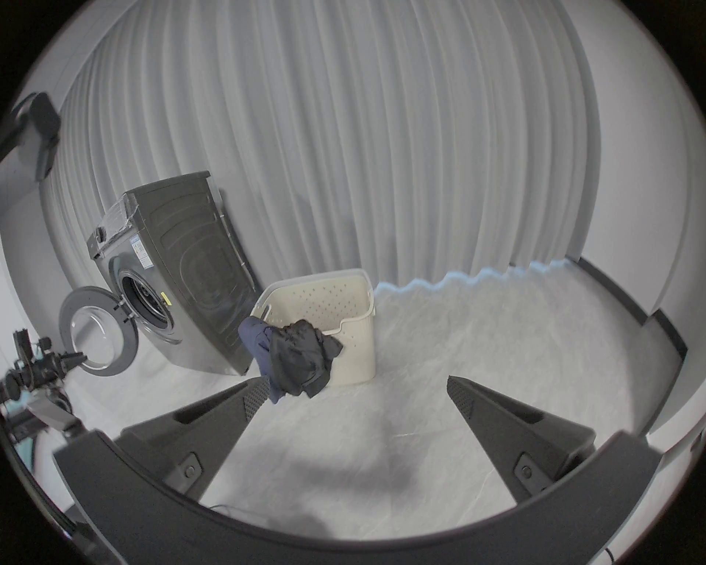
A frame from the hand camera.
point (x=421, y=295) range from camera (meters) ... 1.018
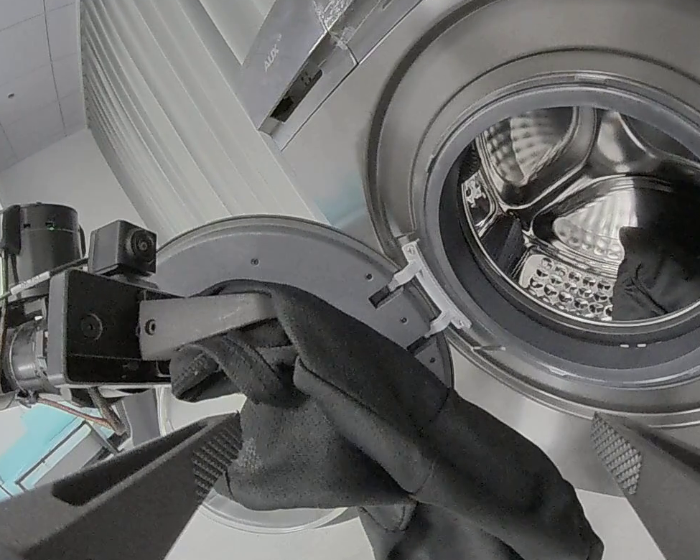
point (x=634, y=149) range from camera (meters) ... 0.403
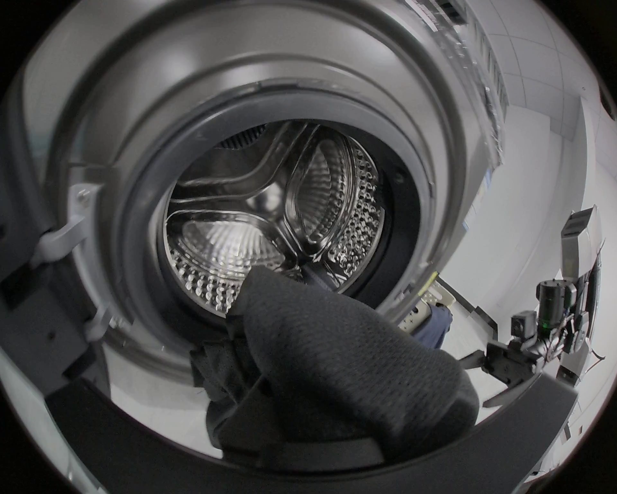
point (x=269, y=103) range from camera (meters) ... 0.067
